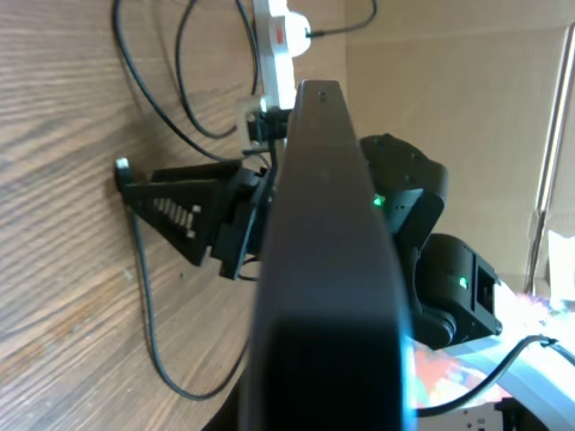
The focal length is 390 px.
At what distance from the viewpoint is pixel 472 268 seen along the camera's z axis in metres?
0.320

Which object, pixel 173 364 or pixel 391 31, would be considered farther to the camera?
pixel 391 31

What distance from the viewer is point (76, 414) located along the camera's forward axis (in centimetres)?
29.4

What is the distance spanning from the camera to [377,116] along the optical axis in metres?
0.924

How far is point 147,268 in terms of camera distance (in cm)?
35.4

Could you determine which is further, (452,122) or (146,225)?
(452,122)

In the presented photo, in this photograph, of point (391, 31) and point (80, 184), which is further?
point (391, 31)

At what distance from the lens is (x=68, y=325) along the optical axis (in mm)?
283

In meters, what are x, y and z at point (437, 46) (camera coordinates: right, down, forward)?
(0.318, -0.359, 0.818)

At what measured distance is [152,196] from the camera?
0.302m

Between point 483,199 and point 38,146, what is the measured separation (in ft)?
2.952

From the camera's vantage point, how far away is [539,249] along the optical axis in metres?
0.901

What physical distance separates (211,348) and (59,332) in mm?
212

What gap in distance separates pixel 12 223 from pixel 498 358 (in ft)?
1.229

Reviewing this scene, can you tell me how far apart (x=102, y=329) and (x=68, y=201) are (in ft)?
0.355

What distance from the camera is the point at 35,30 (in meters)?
0.246

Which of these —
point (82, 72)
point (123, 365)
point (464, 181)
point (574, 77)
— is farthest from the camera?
point (464, 181)

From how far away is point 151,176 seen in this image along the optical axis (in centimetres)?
34.6

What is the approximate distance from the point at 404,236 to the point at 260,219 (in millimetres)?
106

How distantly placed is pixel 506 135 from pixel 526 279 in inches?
14.25

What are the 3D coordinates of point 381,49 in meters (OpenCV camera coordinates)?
(0.210, -0.370, 0.865)

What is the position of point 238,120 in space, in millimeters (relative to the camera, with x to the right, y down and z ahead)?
(-35, -68, 278)

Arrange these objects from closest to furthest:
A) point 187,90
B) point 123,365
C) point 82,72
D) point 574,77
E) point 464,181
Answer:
1. point 82,72
2. point 123,365
3. point 187,90
4. point 574,77
5. point 464,181
